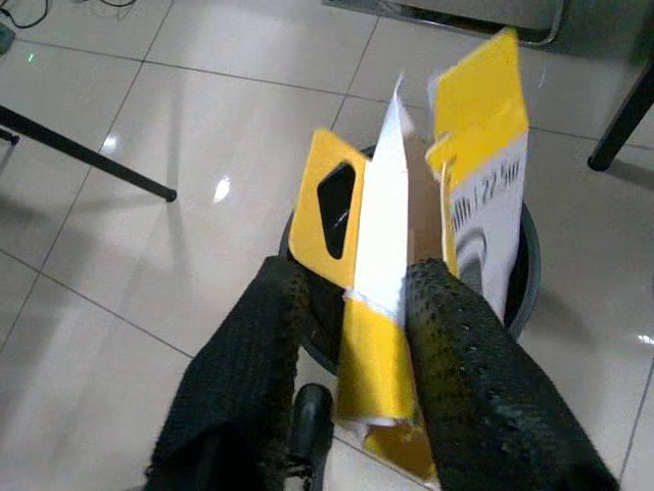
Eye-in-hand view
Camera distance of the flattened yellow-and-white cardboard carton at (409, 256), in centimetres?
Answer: 10.9 centimetres
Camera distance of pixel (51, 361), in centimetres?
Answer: 87.4 centimetres
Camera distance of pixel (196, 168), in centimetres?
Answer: 86.4 centimetres
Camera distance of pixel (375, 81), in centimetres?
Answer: 78.2 centimetres
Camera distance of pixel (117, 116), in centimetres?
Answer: 99.3 centimetres
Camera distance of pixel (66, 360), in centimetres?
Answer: 85.9 centimetres
